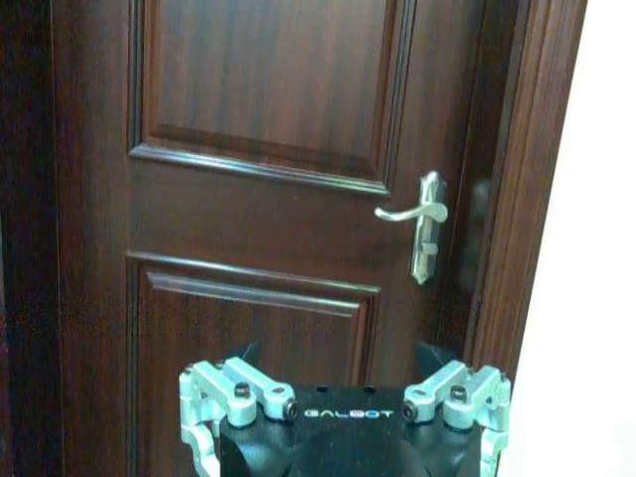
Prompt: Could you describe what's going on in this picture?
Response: A robot gripper with silver linkages and a black body reaches up from the bottom of the view. In front of it is a dark brown paneled door that looks closed, with a silver lever handle and a white wall to the right.

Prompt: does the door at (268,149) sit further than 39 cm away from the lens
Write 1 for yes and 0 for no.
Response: 1

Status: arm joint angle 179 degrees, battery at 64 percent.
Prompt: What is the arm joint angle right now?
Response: 179 degrees

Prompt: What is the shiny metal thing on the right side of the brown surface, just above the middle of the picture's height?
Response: A door handle

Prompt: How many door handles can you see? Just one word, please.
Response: One

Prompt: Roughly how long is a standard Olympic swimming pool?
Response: 50 meters

